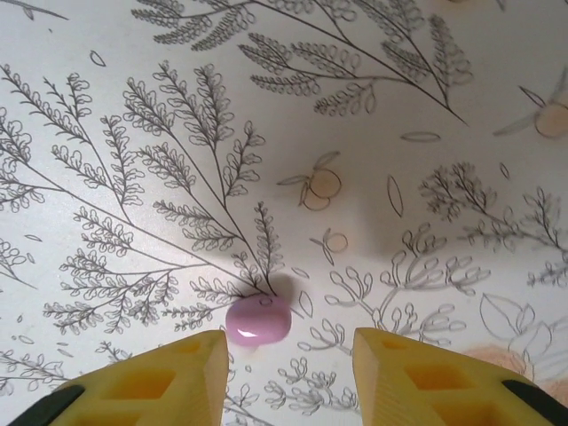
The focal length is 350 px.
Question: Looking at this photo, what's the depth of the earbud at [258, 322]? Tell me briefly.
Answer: I'd estimate 0.109 m.

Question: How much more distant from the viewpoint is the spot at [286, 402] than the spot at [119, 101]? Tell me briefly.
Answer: Estimated 0.049 m.

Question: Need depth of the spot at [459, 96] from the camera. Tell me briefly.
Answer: 0.093 m or so.

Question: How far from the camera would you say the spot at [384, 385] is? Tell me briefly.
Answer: About 0.067 m.

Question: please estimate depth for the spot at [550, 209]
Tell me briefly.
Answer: It's 0.107 m away.

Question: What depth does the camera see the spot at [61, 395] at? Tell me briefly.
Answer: Somewhere near 0.061 m.

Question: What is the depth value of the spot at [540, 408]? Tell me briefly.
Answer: Approximately 0.055 m.

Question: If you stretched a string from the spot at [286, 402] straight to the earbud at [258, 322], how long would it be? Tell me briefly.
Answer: I get 0.054 m.

